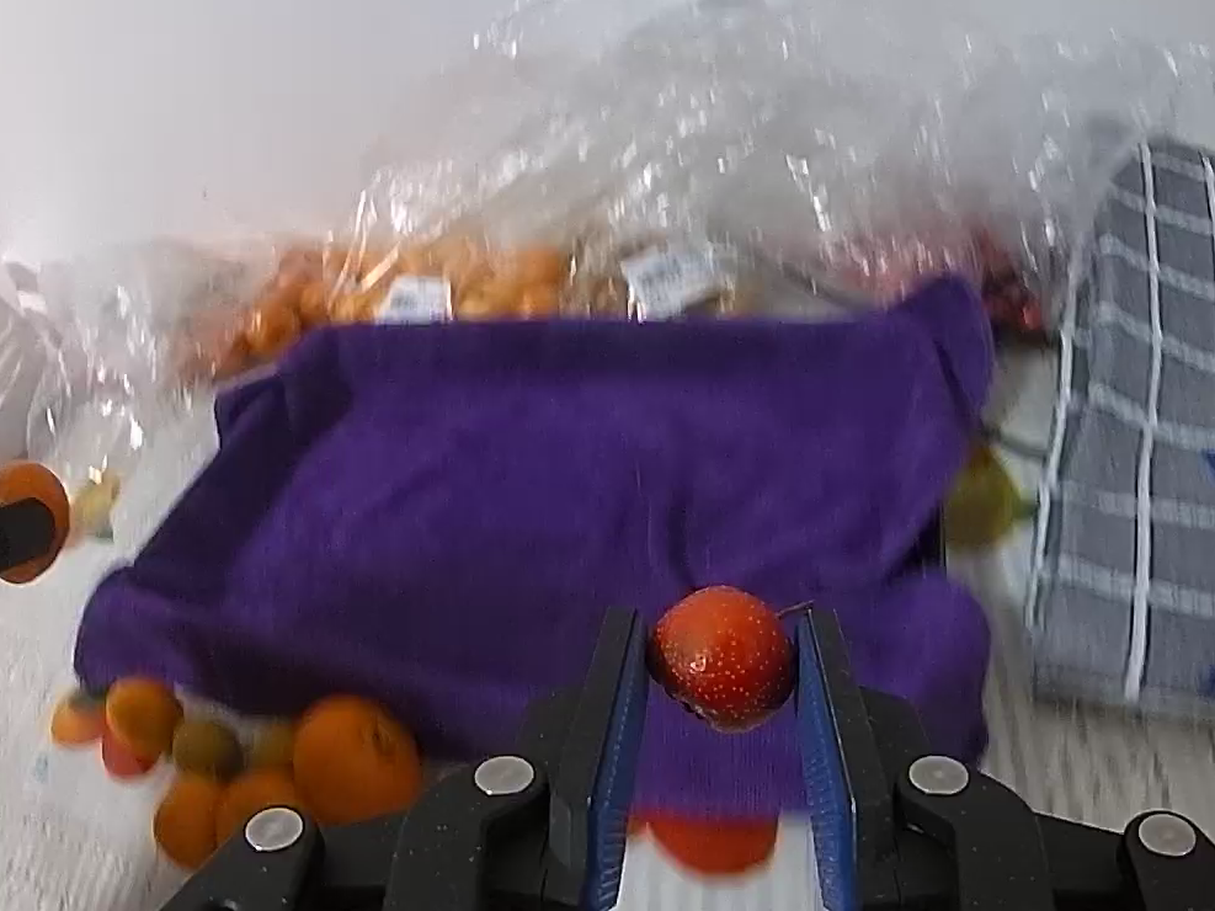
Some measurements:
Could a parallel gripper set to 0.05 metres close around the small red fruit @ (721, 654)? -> Yes.
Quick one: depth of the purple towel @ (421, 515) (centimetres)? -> 31.4 centimetres.
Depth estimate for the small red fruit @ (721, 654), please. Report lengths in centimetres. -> 10.7 centimetres.
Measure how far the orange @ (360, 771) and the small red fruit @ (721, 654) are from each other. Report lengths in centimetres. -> 15.5 centimetres.
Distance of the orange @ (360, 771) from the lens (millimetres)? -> 194 millimetres.
